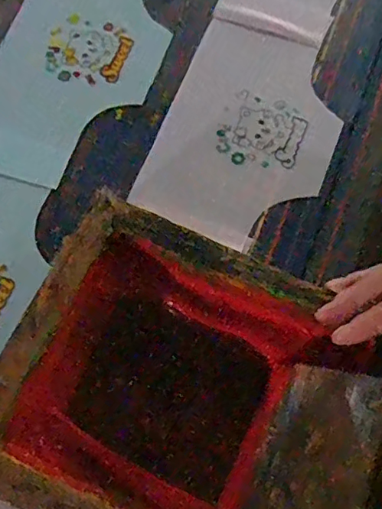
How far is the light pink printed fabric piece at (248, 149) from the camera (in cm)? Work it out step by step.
Edge pixels: (296, 42), (209, 237)
True size ≈ 19.8 cm
Size in the image = √((296 - 209)² + (237 - 42)²) = 214 px
Focal length ≈ 500 px
Distance = focal length · true size / size in the image = 500 · 19.8 / 214 = 46.3 cm
